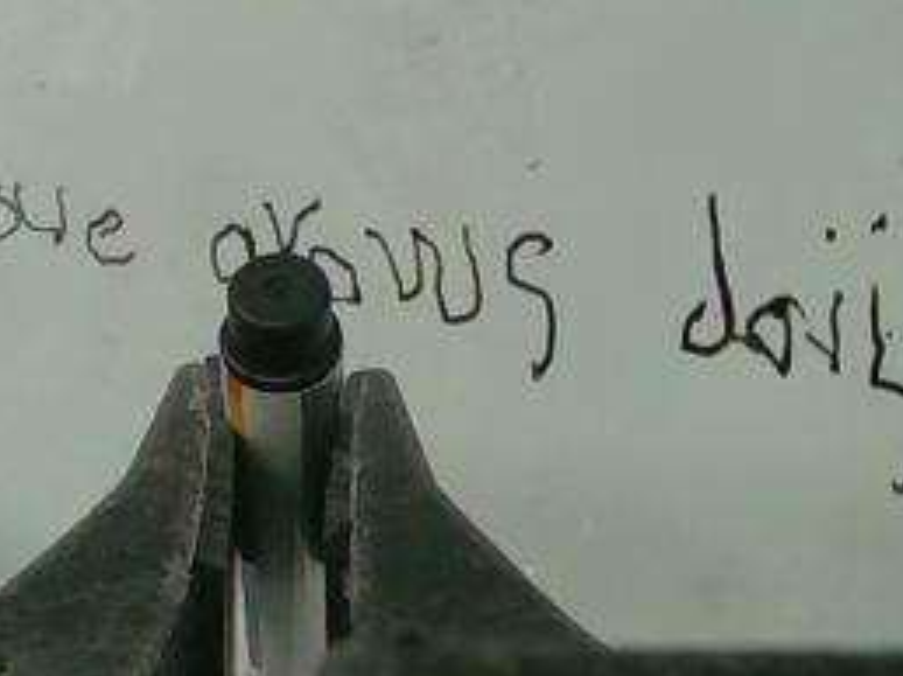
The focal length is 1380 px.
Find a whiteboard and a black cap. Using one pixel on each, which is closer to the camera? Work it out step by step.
Whiteboard: pixel (747, 106), depth ≈ 26.9 cm
Black cap: pixel (278, 334), depth ≈ 11.1 cm
Compare the depths: 11.1 < 26.9
Closer to the camera: black cap
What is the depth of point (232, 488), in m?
0.113
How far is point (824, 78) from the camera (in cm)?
26.0
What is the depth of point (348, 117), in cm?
31.1
